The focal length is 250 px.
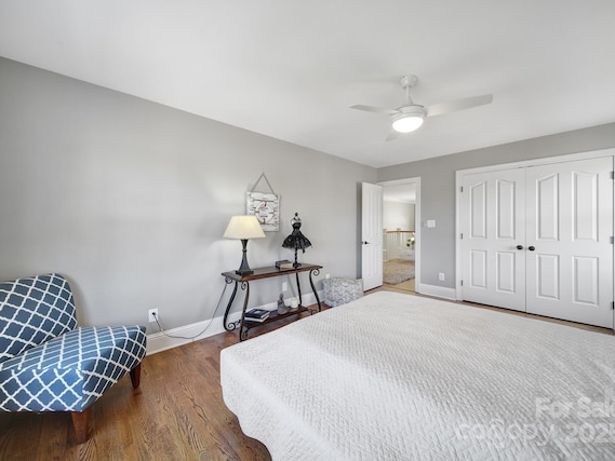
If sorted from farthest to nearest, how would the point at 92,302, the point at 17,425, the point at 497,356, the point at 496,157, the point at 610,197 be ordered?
the point at 496,157
the point at 610,197
the point at 92,302
the point at 17,425
the point at 497,356

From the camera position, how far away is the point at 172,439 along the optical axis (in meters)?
1.35

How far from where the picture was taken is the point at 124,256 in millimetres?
2115

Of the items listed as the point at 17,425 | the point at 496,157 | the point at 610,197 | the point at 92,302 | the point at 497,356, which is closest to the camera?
the point at 497,356

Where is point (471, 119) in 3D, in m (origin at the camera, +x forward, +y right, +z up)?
(2.71, 1.77, 1.21)

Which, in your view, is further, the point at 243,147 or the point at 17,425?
the point at 243,147

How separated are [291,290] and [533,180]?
139 inches

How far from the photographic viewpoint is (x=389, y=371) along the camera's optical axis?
1.03m

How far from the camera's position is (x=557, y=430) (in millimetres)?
756

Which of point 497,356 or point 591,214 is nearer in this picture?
point 497,356

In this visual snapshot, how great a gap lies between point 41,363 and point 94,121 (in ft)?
5.88

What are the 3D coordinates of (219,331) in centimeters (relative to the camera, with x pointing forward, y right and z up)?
(269, -97, -112)

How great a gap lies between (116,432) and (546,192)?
482cm

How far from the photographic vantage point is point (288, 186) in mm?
3359

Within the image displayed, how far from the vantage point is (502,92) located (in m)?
2.17

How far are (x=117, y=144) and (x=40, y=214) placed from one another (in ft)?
2.54

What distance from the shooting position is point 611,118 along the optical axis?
2733mm

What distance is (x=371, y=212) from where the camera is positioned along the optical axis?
4.43 m

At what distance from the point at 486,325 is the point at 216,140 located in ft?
9.40

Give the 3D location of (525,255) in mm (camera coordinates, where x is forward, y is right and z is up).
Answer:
(3374, 2917, -334)

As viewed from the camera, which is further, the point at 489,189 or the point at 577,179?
the point at 489,189

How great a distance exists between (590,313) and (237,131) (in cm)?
467

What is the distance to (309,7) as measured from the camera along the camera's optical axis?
1330 millimetres
